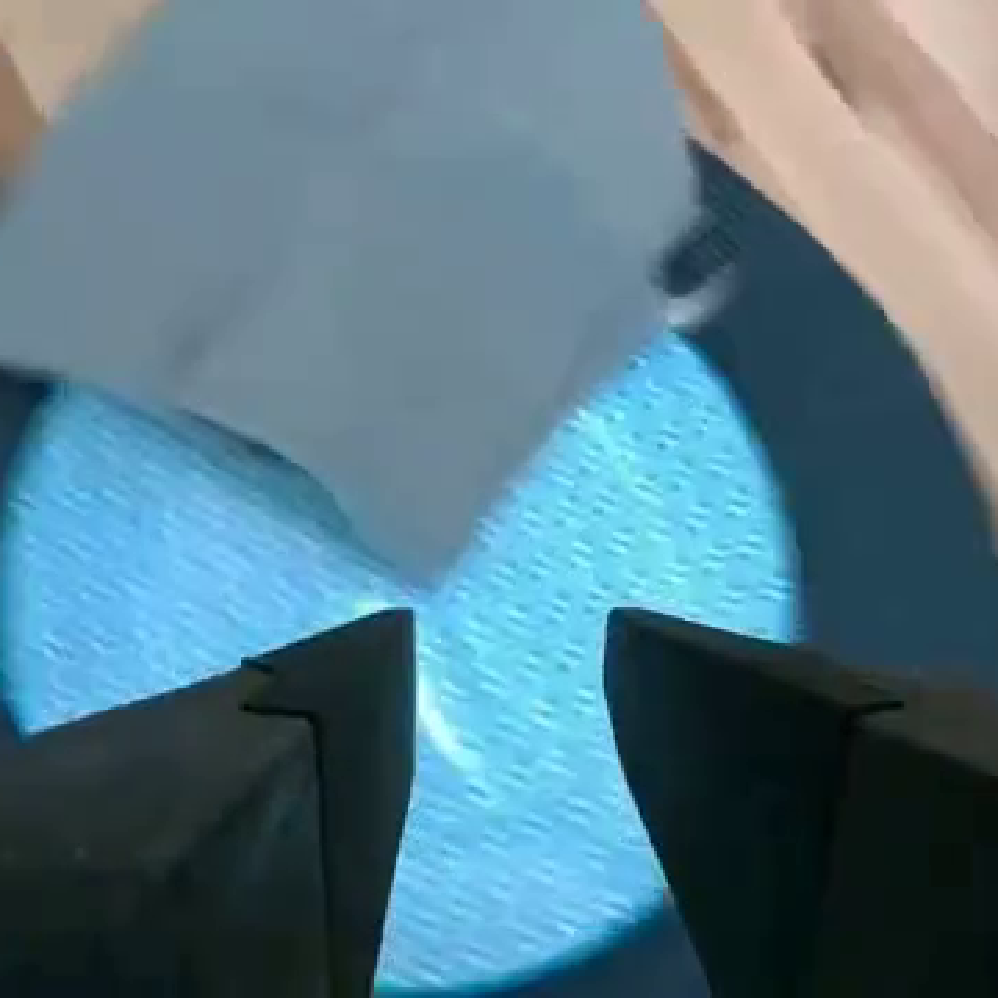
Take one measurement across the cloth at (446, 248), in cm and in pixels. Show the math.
Actual span ≈ 20.5 cm
Edge pixels: (103, 73), (639, 346)
Span in pixels = √((639 − 103)² + (346 − 73)²) = 602 px
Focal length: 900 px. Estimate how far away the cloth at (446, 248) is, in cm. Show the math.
Depth = focal length × actual span ÷ span in pixels = 900 × 20.5 ÷ 602 = 30.6 cm
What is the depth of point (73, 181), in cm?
29.0
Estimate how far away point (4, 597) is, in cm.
25.2
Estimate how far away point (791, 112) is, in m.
0.33
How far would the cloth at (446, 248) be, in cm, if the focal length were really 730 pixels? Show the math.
Depth = focal length × actual span ÷ span in pixels = 730 × 20.5 ÷ 602 = 24.9 cm
